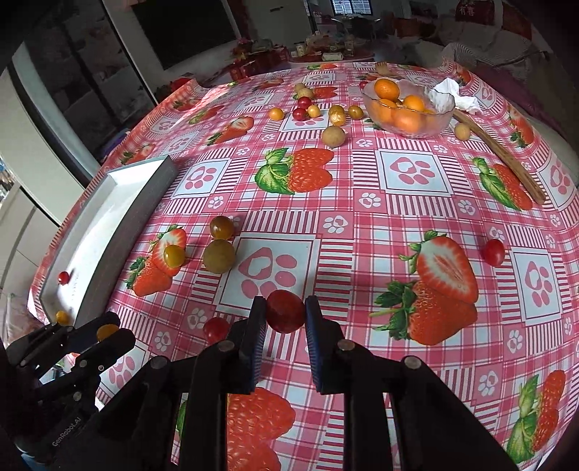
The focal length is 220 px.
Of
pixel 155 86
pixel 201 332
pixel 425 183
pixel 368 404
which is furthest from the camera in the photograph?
pixel 155 86

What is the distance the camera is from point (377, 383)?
0.057 metres

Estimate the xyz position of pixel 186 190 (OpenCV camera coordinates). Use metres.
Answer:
(-0.122, -0.072, 0.257)

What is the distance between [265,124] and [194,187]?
0.154 meters

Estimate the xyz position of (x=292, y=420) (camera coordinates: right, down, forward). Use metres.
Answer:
(0.005, 0.107, 0.108)

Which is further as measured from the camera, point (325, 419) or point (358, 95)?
point (358, 95)

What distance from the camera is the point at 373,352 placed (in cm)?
12.0

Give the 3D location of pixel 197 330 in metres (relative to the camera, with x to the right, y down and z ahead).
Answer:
(-0.067, 0.065, 0.157)

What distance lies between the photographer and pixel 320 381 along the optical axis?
0.067 metres

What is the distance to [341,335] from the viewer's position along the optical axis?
87 millimetres

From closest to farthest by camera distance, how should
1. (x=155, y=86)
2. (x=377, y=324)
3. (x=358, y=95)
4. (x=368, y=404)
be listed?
(x=368, y=404) → (x=377, y=324) → (x=358, y=95) → (x=155, y=86)

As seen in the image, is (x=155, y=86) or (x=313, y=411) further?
(x=155, y=86)

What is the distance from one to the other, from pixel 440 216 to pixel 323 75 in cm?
46.6

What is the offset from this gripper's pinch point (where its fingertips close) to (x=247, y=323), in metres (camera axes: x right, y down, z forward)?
(-0.017, -0.003, -0.035)

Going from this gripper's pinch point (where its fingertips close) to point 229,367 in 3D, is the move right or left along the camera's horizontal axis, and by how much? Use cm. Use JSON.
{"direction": "left", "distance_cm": 2.1}

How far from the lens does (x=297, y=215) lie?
19.3 cm

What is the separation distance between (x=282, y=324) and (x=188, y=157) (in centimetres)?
31.6

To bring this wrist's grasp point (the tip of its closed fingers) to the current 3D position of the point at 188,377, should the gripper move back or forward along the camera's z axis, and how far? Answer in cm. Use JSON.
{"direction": "back", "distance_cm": 6.5}

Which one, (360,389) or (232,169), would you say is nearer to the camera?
(360,389)

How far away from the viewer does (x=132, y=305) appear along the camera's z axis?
0.184m

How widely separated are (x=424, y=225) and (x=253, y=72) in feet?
11.203

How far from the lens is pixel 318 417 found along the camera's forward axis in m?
0.105

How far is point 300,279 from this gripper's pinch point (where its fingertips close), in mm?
35

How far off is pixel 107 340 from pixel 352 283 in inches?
7.05

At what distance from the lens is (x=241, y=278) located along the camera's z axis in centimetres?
17.2

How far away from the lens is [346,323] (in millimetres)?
134

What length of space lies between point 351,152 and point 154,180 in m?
0.248
